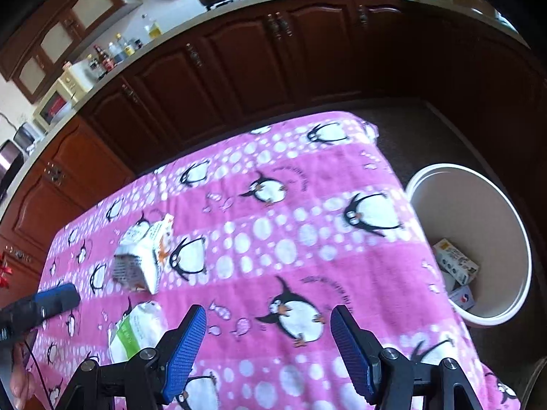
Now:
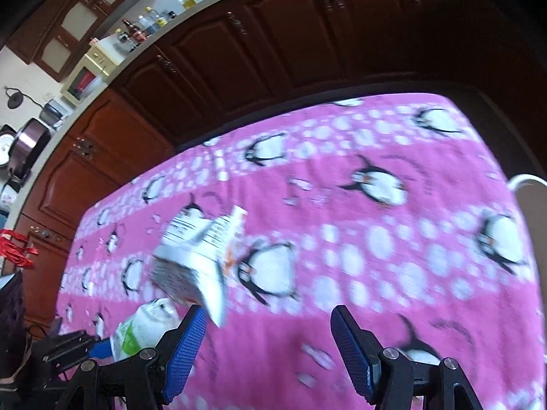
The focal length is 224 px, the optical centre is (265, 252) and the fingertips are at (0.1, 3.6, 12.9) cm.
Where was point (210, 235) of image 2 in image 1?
[149, 233]
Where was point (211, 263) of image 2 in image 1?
[149, 251]
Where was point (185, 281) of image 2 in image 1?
[133, 268]
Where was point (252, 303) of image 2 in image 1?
[178, 281]
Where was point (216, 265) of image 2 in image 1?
[152, 252]
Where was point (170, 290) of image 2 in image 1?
[125, 281]
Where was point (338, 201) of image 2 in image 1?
[237, 205]
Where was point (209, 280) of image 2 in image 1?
[148, 263]
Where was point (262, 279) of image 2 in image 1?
[184, 263]
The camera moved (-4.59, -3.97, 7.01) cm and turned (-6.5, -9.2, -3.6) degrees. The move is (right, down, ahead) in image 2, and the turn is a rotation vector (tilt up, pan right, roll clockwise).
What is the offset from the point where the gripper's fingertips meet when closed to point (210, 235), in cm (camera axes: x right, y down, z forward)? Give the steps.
Match in image 1: (149, 233)
Lens distortion: too large to triangulate
Estimated depth ~ 16.1 cm
Right of the camera = (x - centre x) * depth / focal length = (210 - 265) * 16.1 / 224 = -4.0 cm
Down from the camera = (y - centre y) * depth / focal length = (235 - 252) * 16.1 / 224 = -1.2 cm
From the fingertips = (right, down, depth) - fingertips = (-4.0, -1.2, 16.1) - (0.1, 3.6, 12.9) = (-4.1, -4.8, 3.2) cm
Is that point where the fingertips would close? no
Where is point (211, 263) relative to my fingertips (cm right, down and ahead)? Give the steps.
Match in image 1: (149, 251)
Lens distortion: large, but it has little effect on this depth
With the camera's turn undone = (149, 251) rotated by (6.5, 9.2, 3.6) degrees = (192, 221)
Parallax in y = 221 - 263 = -42 px
Pixels from centre = 221 - 252 = -31 px
Depth = (focal length * move down - pixels from centre * move ahead) / parallax = (224 * (-3.97) - (-31) * 7.01) / (-42) = (-889.28 - (-217.31)) / (-42) = -671.97 / (-42) = 16.0 cm
Right of the camera = (x - centre x) * depth / focal length = (211 - 265) * 16.0 / 224 = -3.9 cm
Down from the camera = (y - centre y) * depth / focal length = (263 - 252) * 16.0 / 224 = 0.8 cm
From the fingertips = (right, down, depth) - fingertips = (-3.9, 0.8, 16.0) - (0.1, 3.6, 12.9) = (-4.0, -2.8, 3.1) cm
Is that point where the fingertips would close? no
